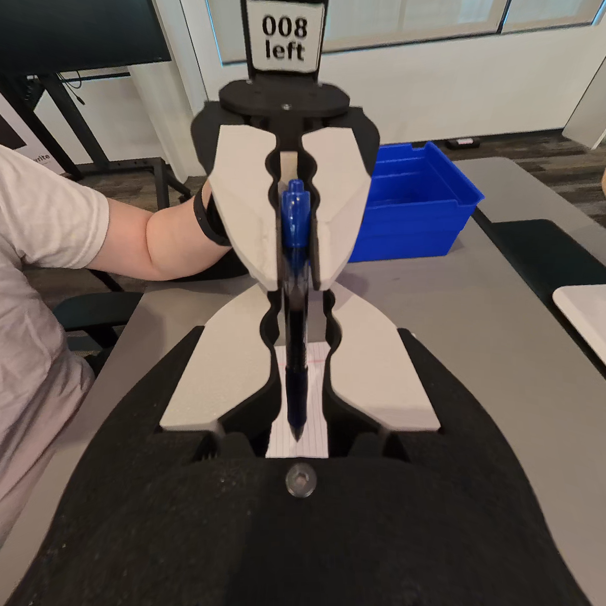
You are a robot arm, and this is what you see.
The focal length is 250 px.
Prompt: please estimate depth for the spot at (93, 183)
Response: around 105.7 inches

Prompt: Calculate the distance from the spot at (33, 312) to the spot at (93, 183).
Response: around 128.8 inches

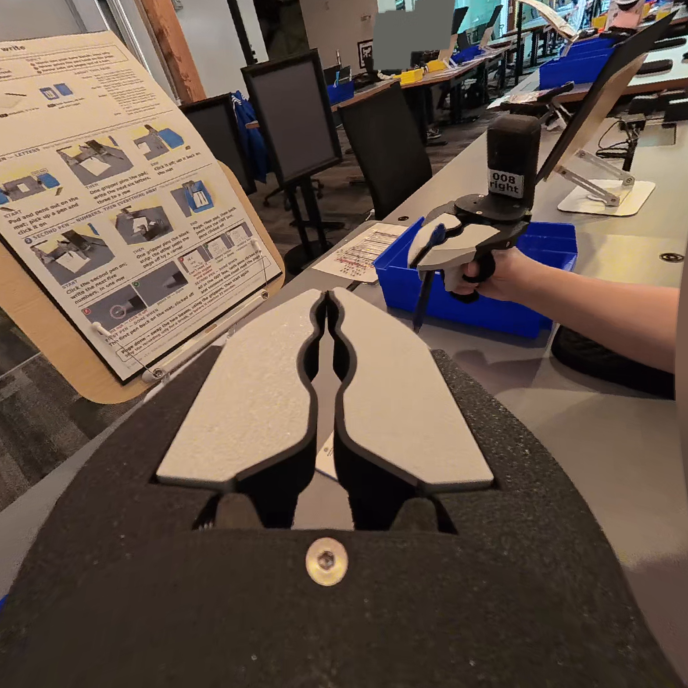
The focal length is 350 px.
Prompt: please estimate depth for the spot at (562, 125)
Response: around 55.4 inches

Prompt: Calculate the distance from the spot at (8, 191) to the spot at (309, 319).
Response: around 18.5 inches

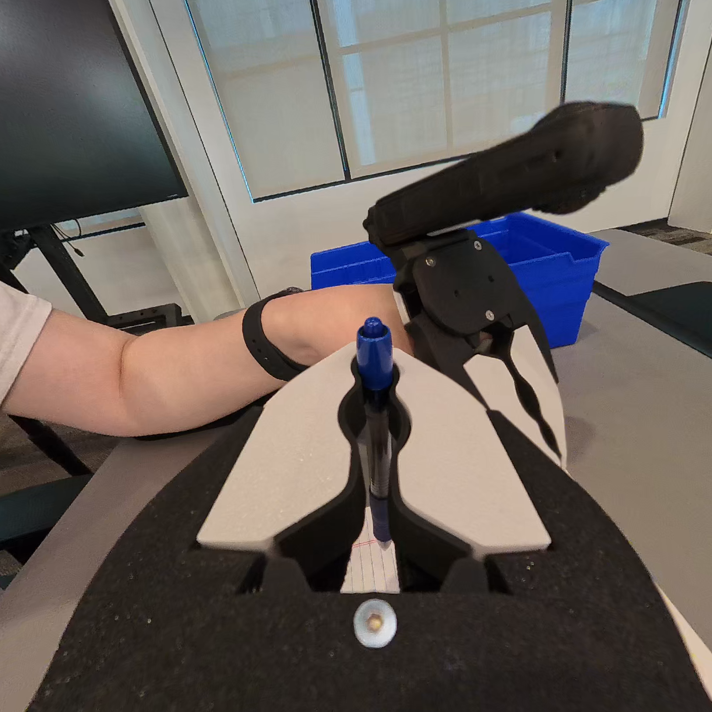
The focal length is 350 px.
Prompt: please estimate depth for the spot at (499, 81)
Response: around 95.8 inches

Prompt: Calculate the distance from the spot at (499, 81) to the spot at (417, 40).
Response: around 23.5 inches

